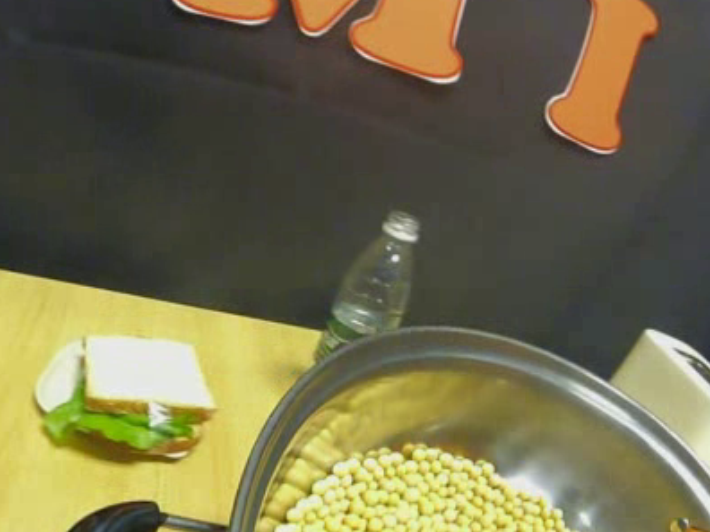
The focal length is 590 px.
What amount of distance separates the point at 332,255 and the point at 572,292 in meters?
0.42

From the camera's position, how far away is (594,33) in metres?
0.70

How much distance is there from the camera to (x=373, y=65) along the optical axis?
2.131 feet

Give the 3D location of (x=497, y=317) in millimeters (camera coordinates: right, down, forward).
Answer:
(226, 85, 873)

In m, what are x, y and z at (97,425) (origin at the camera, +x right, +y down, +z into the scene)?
(-0.185, 0.135, 0.375)

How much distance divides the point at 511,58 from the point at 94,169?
0.55m

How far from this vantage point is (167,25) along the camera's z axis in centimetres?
56.4

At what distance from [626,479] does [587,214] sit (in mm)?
647

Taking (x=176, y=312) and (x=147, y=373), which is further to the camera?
(x=176, y=312)

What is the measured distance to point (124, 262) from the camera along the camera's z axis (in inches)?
26.61

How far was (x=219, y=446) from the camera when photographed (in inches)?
17.53

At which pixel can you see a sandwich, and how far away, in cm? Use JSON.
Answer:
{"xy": [131, 393], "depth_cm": 40.1}

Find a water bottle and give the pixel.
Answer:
(373, 285)

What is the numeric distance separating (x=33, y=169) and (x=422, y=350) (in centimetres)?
56.6

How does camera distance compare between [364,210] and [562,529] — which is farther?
[364,210]

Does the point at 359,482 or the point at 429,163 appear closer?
the point at 359,482

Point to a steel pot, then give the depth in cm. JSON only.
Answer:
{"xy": [529, 411], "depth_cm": 26.5}

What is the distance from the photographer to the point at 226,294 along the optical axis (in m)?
0.73

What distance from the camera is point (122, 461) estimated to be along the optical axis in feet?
1.27

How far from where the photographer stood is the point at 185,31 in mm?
573
